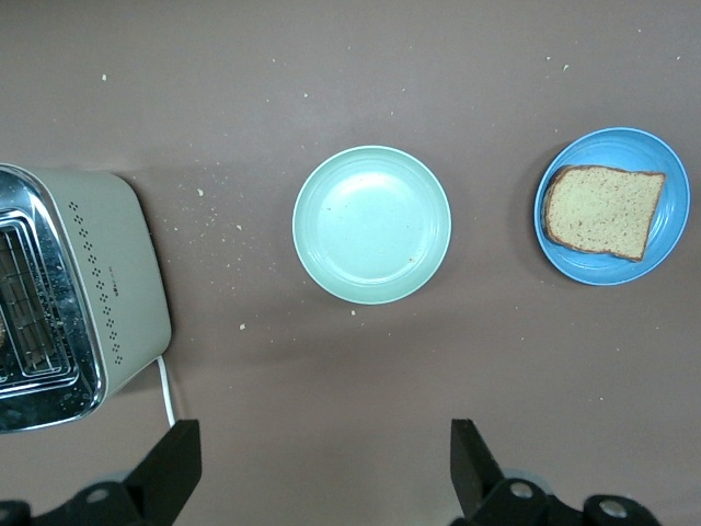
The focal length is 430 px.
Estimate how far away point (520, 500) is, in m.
0.10
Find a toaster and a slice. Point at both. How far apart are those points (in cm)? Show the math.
Toaster: pixel (85, 322), depth ≈ 38.8 cm
Slice: pixel (599, 207), depth ≈ 52.9 cm
Gap in the image plane ≈ 56.9 cm
Depth gap = 52.9 - 38.8 = 14.1 cm
Distance = √(gap in the image plane² + depth gap²) = √(56.9² + 14.1²) = 58.6 cm
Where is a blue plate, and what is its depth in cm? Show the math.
Position in the image: (629, 148)
Opposite edges: (612, 128), (612, 284)
Span in the image = 284 - 128 = 156 px
Real span ≈ 19.7 cm
Depth = focal length × real span / span in the image = 430 × 19.7 / 156 = 54.3 cm
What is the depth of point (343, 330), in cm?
57.7
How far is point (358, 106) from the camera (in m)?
0.53
